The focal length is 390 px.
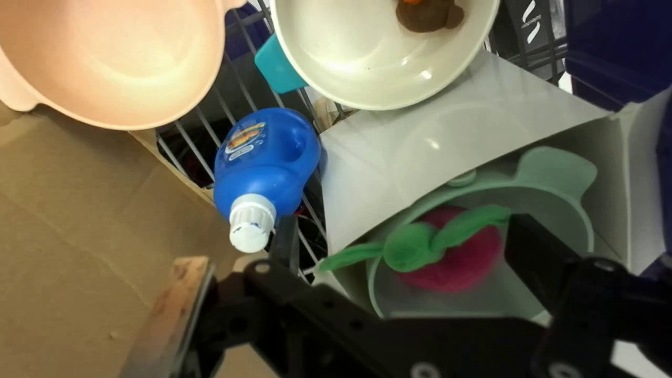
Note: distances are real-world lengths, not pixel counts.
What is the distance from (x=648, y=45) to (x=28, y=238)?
13.05 inches

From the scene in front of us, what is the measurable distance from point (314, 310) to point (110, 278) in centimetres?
18.4

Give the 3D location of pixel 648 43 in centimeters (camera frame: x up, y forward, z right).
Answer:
(7.5, 19.9, 16.2)

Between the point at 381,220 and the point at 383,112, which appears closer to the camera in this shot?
the point at 381,220

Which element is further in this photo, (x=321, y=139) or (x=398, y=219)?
(x=321, y=139)

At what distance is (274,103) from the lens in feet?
0.976

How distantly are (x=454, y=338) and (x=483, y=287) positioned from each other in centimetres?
15.6

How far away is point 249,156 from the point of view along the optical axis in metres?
0.230

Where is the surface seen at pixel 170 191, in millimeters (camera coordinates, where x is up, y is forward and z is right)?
(-2, 299, -127)

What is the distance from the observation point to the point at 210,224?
1.051ft

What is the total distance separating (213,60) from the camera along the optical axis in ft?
0.748

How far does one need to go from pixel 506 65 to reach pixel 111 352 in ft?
0.915

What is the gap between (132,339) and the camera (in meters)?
0.222

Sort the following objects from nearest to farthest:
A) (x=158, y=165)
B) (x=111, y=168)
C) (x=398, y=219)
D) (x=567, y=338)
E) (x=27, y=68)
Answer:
(x=567, y=338) < (x=398, y=219) < (x=27, y=68) < (x=111, y=168) < (x=158, y=165)

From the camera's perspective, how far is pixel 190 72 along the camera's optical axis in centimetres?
24.2

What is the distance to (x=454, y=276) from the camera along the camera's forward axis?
8.00 inches

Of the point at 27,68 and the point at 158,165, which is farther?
the point at 158,165

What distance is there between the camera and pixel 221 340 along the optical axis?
0.366ft

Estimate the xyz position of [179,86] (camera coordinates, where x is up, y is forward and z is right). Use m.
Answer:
(0.065, 0.245, -0.099)

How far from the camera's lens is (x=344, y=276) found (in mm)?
207

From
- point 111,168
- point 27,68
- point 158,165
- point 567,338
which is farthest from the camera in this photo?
point 158,165

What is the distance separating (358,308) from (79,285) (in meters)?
0.185

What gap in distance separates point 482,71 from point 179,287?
0.214 meters
